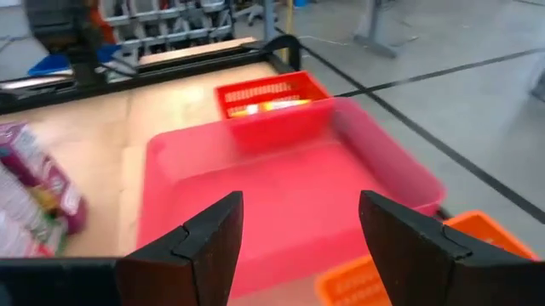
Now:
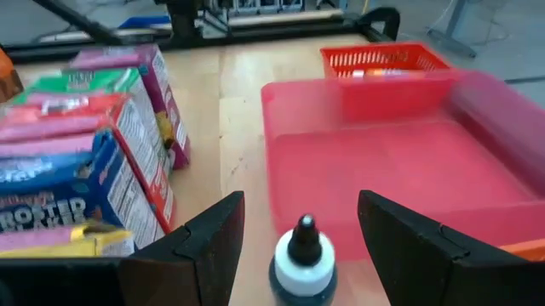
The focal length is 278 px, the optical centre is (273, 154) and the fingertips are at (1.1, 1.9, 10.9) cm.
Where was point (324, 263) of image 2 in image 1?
out of view
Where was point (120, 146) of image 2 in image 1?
out of view
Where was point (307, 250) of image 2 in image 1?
out of view
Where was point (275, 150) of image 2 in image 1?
[171, 196]
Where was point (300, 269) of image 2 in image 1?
out of view
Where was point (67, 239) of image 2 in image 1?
out of view
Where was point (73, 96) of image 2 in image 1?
out of view
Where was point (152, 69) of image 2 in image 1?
[13, 149]
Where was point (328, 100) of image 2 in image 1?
[223, 138]
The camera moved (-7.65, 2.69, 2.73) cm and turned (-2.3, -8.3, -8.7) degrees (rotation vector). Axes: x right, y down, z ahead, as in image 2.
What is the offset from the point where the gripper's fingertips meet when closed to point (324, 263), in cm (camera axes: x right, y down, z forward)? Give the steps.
Match in image 1: out of view, so can't triangulate
Estimated depth ≈ 11.8 cm
Right of the camera = (x − centre x) × depth ÷ focal length = (324 − 273) × 11.8 ÷ 278 = 2.2 cm
Down from the camera = (y − centre y) × depth ÷ focal length = (263 − 154) × 11.8 ÷ 278 = 4.6 cm
From the fingertips = (right, down, depth) − fingertips = (2.2, 4.6, 11.8) − (1.1, 1.9, 10.9) = (1.1, 2.7, 0.9) cm
Would the fingertips close on that exact spot? no
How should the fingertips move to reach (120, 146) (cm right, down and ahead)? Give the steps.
Match in image 1: out of view, so can't triangulate
Estimated depth ≈ 16.9 cm
Right of the camera = (x − centre x) × depth ÷ focal length = (120 − 273) × 16.9 ÷ 278 = -9.3 cm
Down from the camera = (y − centre y) × depth ÷ focal length = (146 − 154) × 16.9 ÷ 278 = -0.5 cm
From the fingertips = (right, down, depth) − fingertips = (-9.3, -0.5, 16.9) − (1.1, 1.9, 10.9) = (-10.4, -2.4, 6.0) cm
Would the fingertips close on that exact spot? no
